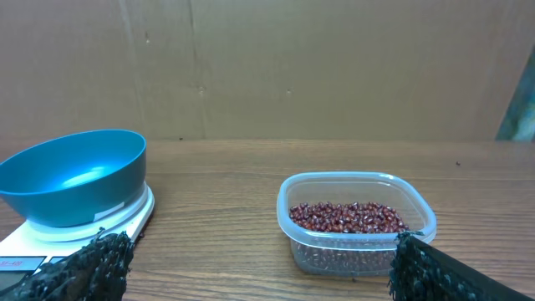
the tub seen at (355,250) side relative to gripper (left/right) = right
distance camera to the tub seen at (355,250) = 25 cm
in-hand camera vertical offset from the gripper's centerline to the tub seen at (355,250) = 12 cm down
